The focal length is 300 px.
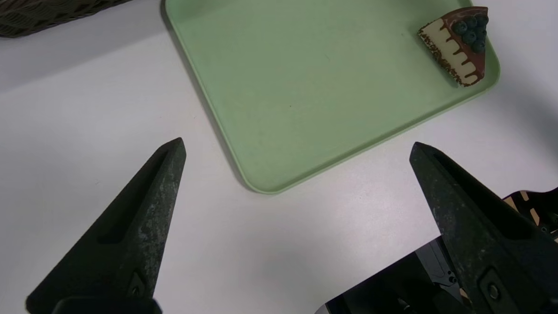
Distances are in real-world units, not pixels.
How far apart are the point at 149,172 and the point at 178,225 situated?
254mm

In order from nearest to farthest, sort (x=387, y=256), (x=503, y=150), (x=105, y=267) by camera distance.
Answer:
(x=105, y=267) → (x=387, y=256) → (x=503, y=150)

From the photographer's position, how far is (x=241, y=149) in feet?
1.154

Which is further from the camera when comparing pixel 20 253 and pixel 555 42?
pixel 555 42

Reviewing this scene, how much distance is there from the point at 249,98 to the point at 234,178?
0.314 feet

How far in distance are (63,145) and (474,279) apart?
0.373 metres

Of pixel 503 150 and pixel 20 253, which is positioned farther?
pixel 503 150

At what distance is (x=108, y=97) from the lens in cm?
33.2

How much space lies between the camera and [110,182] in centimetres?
32.4

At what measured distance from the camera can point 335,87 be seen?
1.246 ft

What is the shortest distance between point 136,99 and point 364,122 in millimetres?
272

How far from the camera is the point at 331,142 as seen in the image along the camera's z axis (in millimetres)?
371

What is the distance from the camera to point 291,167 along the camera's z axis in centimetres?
36.0

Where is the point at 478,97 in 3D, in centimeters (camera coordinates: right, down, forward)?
(27.3, -8.1, 41.6)

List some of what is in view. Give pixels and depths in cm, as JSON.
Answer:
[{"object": "green tray", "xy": [303, 85], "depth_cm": 37.2}]

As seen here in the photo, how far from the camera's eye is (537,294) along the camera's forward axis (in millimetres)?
65

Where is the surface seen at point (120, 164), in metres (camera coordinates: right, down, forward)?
(-0.173, 0.009, 0.328)

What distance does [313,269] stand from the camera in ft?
1.160
